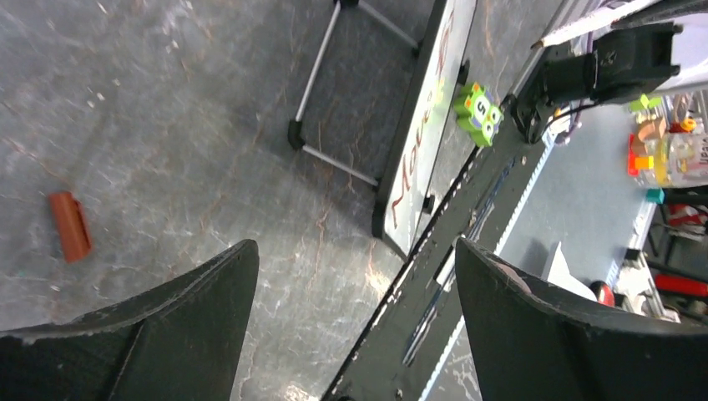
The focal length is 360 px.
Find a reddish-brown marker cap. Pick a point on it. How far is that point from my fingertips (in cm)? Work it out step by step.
Where the fingertips would meet: pixel (355, 246), depth ≈ 14.9 cm
Reddish-brown marker cap: pixel (67, 210), depth ≈ 21.5 cm
Forward = object depth − fingertip depth = 21.5 − 14.9 = 6.6 cm
Right of the fingertips ≈ -17.4 cm
Down from the fingertips ≈ -1.3 cm
Distance = √(forward² + right² + down²) = √(6.6² + (-17.4)² + (-1.3)²) = 18.7 cm
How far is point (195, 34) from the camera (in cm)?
26.0
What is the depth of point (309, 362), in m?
0.326
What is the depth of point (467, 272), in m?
0.127
